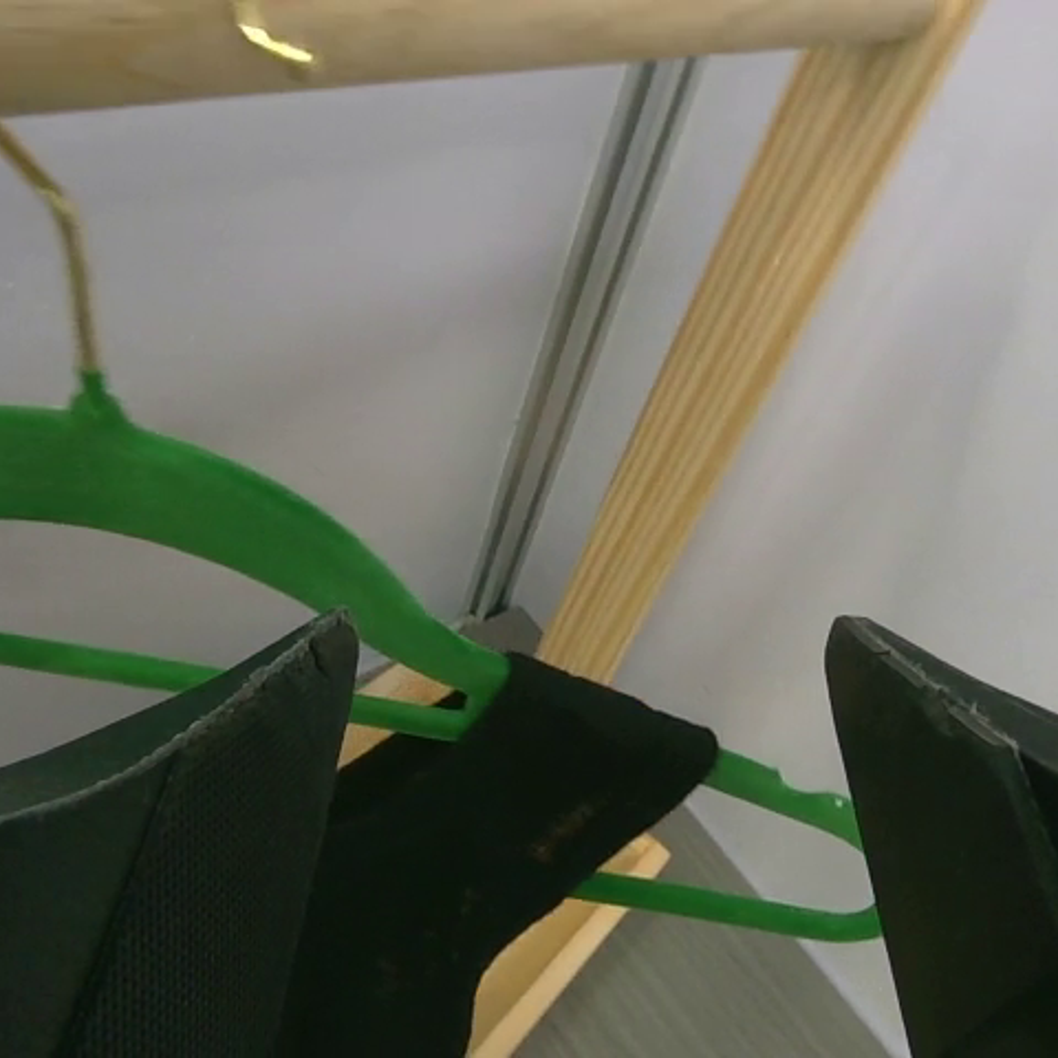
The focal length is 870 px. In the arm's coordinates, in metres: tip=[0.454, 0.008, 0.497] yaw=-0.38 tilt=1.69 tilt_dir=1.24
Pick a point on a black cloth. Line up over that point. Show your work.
Black cloth: at (457, 843)
Where the gripper would land: (487, 864)
Gap right in the picture ~ -0.009 m
Gap up in the picture ~ 0.003 m
Picture right, in the arm's axes = (cos(yaw), sin(yaw)) = (cos(-0.38), sin(-0.38)) = (0.929, -0.371)
Picture up, in the arm's axes = (-sin(yaw), cos(yaw)) = (0.371, 0.929)
Move = gap right * picture right + gap up * picture up = -0.009 * (0.929, -0.371) + 0.003 * (0.371, 0.929) = (-0.007, 0.006) m
New position = tip + move = (0.454, 0.008) + (-0.007, 0.006) = (0.447, 0.014) m
Length of the move = sqrt((-0.007)**2 + 0.006**2) = 0.009 m
Lined up before the move (within 0.02 m)? 0.009 < 0.02, so yes
